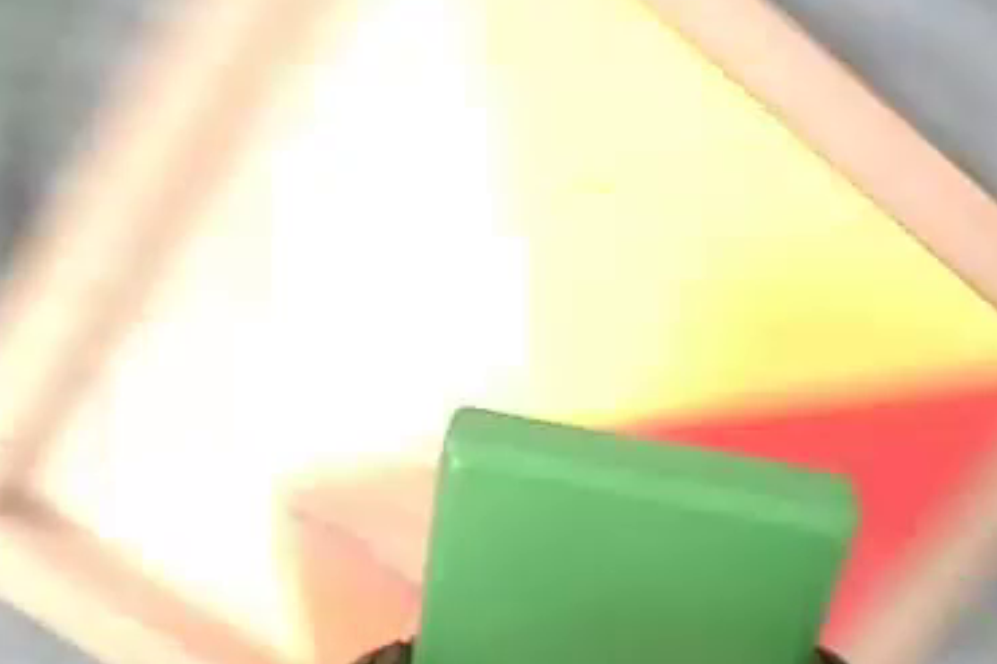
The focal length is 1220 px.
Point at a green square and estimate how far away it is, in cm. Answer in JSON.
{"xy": [624, 587], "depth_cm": 11.4}
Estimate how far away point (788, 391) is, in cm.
16.2
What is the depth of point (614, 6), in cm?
14.8
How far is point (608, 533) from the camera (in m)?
0.112
